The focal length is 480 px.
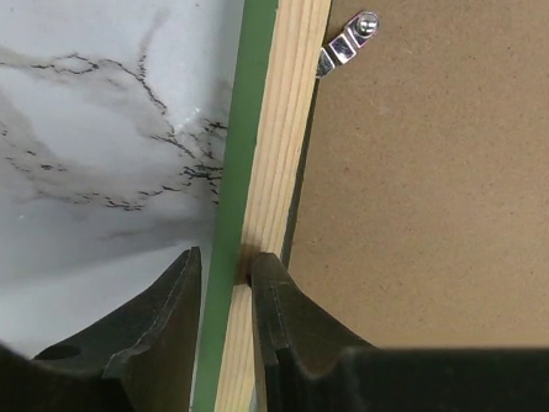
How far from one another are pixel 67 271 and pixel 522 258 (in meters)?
0.21

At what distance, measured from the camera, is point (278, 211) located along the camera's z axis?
0.521ft

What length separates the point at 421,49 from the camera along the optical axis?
171 millimetres

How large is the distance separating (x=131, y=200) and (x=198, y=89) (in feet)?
0.13

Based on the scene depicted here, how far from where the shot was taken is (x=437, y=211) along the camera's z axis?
0.21 meters

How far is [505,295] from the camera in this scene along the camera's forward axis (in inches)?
10.03

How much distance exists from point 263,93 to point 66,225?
0.227 ft

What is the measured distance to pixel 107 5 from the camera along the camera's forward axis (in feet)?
0.39

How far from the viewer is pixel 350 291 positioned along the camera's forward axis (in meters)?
0.21

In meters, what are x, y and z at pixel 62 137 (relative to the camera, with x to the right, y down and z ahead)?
(-0.057, -0.018, 0.127)

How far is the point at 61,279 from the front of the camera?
146mm

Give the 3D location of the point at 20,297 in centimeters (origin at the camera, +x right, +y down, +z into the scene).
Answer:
(-7.8, 2.8, 14.3)

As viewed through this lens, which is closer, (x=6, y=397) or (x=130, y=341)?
(x=6, y=397)

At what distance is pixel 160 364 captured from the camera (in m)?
0.07

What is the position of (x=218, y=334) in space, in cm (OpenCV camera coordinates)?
(-2.0, 4.7, 17.4)

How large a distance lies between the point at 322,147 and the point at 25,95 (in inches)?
3.82

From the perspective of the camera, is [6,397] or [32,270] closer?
[6,397]

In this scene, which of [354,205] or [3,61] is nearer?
[3,61]

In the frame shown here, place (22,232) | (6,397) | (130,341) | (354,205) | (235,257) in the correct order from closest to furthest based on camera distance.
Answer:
(6,397) < (130,341) < (22,232) < (235,257) < (354,205)

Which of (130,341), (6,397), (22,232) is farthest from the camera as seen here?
(22,232)

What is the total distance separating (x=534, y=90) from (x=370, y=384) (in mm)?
201

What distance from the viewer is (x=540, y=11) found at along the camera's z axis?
0.598 ft
